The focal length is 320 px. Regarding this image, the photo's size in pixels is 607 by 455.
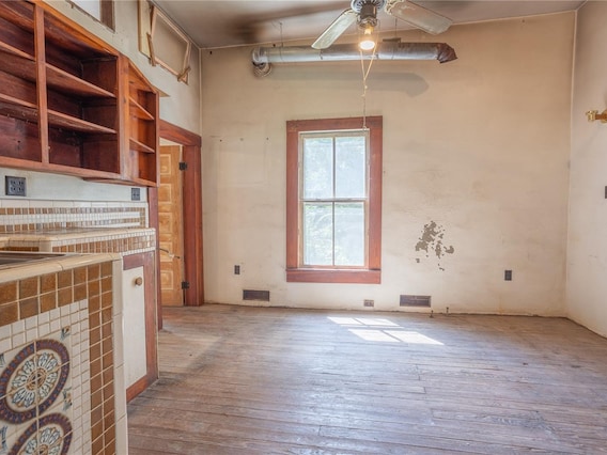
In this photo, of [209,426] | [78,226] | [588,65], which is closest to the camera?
[209,426]

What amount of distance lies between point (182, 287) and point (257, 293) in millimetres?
902

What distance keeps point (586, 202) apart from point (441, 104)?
1718 millimetres

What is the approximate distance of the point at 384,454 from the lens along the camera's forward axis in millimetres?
1551

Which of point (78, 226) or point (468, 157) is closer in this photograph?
point (78, 226)

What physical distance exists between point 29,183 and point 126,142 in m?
0.59

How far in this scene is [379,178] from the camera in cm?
362

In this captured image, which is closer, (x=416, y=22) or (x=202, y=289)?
(x=416, y=22)

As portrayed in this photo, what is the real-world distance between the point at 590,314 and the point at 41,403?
412 cm

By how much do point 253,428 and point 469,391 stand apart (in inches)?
54.2

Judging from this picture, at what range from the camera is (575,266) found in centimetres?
330

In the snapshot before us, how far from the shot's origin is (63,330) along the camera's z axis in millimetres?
756

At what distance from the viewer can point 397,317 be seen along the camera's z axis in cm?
347

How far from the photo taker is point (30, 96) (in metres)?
1.88

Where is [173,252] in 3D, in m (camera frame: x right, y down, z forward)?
(-1.56, 0.30, 3.88)

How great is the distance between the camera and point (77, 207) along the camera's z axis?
2160mm

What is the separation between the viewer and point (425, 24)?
2.42 meters

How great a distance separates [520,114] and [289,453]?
12.4 feet

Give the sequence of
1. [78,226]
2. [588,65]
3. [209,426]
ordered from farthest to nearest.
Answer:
1. [588,65]
2. [78,226]
3. [209,426]

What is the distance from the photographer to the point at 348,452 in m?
1.57

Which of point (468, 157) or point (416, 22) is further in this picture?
point (468, 157)

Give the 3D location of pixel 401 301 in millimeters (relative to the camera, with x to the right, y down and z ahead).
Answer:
(1109, 844, 3645)

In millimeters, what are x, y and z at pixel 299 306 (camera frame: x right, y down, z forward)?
(-45, 938, 3838)
